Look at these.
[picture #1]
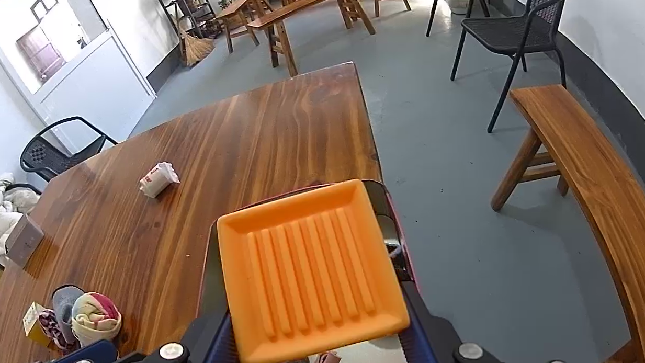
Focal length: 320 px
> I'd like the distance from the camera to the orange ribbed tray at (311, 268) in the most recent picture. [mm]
The range from the camera to the orange ribbed tray at (311, 268) in the most recent picture is 100 millimeters.
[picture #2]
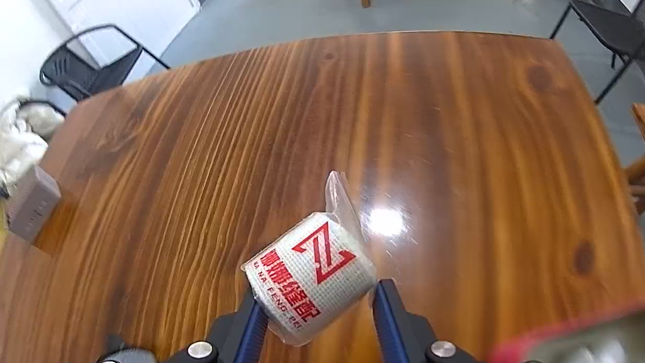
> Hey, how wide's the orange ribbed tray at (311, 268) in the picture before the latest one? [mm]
In reality, the orange ribbed tray at (311, 268) in the picture before the latest one is 52 millimeters wide.
